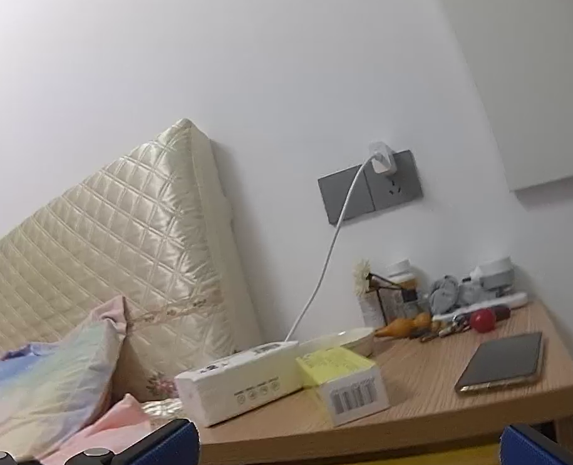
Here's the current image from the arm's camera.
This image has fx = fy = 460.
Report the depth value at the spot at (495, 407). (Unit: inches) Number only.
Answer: 12.0
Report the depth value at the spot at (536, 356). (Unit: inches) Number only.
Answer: 13.6
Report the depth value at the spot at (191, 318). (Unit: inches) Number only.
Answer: 31.9
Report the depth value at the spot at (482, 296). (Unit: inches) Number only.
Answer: 26.7
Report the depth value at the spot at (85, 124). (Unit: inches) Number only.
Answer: 43.1
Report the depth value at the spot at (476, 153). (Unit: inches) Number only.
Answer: 28.8
